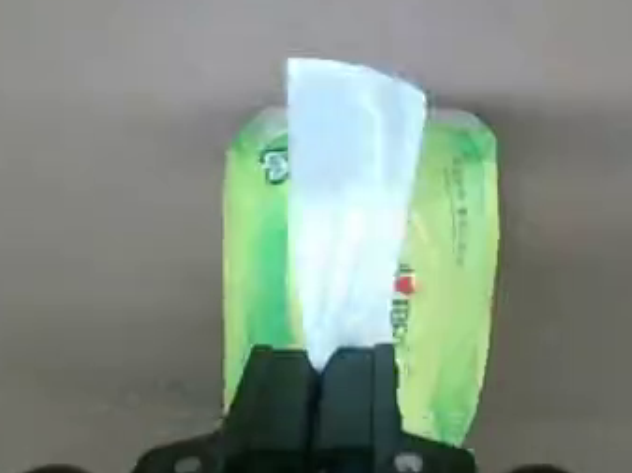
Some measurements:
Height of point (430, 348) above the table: 0.06m
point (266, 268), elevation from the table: 0.06m
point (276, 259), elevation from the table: 0.06m
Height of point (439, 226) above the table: 0.05m
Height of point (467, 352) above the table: 0.05m
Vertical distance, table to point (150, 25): 0.00m
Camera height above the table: 0.33m
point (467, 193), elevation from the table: 0.05m
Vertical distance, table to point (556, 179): 0.00m
